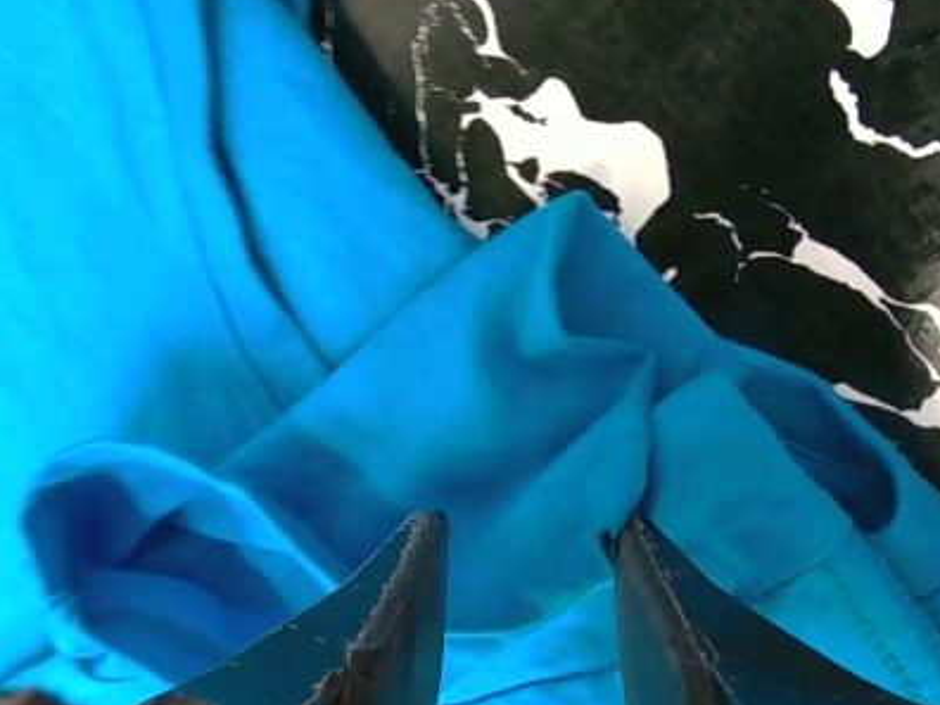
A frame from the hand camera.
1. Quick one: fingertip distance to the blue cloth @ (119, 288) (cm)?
approx. 11.7 centimeters
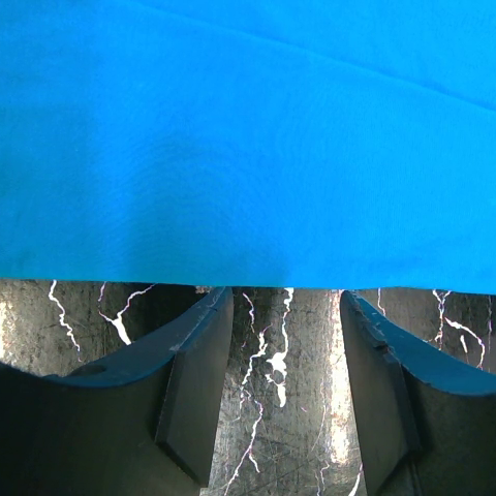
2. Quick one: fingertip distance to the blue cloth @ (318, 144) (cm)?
approx. 9.5 centimeters
